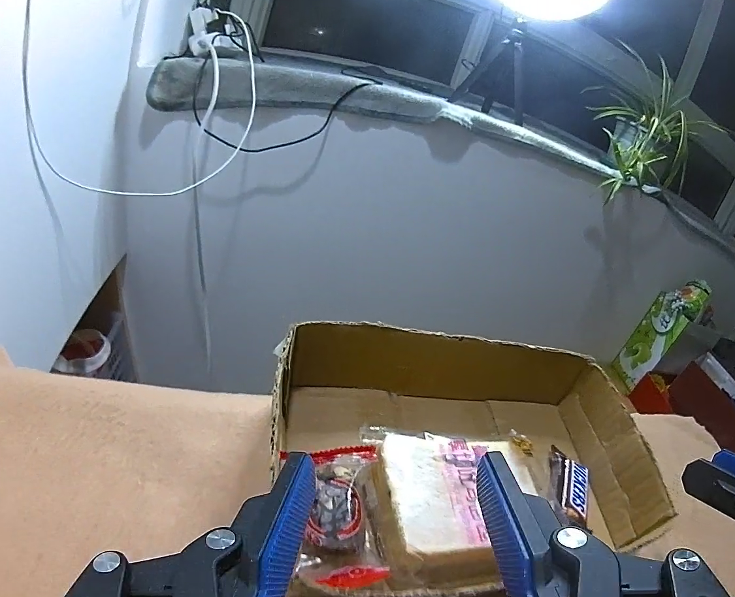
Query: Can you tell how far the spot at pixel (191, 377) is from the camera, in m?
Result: Roughly 0.783 metres
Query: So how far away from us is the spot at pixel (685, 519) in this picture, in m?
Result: Roughly 0.249 metres
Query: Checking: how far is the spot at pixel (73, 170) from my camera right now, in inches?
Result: Roughly 15.1 inches
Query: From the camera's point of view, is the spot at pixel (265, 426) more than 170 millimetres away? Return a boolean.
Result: True
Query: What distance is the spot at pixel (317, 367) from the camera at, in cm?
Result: Roughly 27.6 centimetres
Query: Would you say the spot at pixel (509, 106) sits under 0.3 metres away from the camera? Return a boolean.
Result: False
